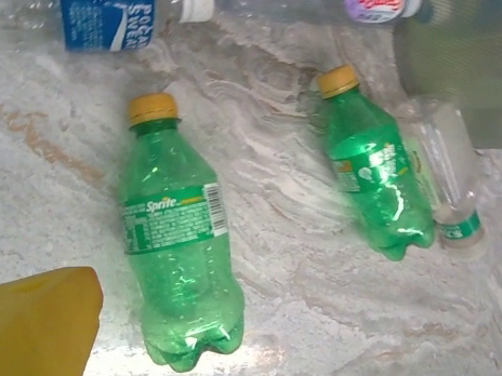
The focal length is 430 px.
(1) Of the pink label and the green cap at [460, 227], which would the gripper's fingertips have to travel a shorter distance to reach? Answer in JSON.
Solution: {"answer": "pink label"}
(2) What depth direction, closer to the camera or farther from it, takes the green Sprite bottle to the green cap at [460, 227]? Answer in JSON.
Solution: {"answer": "farther"}
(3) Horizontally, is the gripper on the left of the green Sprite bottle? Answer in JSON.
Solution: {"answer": false}
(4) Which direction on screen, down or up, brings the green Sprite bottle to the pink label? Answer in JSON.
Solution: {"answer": "up"}
